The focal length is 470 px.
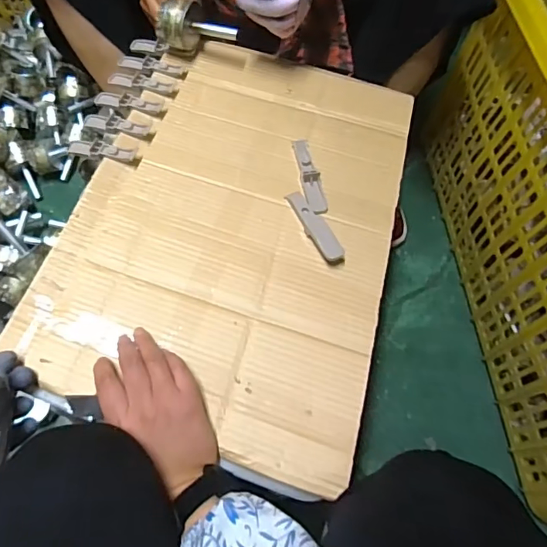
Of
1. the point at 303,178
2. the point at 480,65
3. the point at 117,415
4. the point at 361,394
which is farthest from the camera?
the point at 480,65

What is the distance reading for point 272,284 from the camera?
511mm

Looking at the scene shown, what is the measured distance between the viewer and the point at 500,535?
0.36 meters

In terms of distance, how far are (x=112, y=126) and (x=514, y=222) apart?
56.3 cm

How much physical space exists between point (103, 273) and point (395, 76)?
0.53m

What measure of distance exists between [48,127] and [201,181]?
0.47 meters

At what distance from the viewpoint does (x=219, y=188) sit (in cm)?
54.9

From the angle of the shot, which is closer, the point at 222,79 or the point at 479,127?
the point at 222,79

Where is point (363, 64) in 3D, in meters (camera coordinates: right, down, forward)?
(0.137, -0.331, 0.735)

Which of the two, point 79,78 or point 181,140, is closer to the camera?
point 181,140

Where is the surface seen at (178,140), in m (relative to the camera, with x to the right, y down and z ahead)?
(-0.121, -0.168, 0.564)

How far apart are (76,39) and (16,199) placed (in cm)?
28.6

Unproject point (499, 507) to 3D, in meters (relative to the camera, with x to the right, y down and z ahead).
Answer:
(0.144, 0.151, 0.360)

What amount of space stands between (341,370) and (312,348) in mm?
33

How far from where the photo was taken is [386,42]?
68.4cm

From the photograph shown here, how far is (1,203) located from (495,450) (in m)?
0.86

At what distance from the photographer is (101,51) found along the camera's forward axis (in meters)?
0.69

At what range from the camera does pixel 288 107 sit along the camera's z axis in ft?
2.00

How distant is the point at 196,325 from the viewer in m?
0.48

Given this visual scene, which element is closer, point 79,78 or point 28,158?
point 28,158

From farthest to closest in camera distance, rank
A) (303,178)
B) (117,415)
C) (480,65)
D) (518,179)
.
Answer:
(480,65) > (518,179) > (303,178) > (117,415)

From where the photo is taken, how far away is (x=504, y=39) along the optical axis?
69.7 centimetres

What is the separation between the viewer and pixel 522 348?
73.3 centimetres
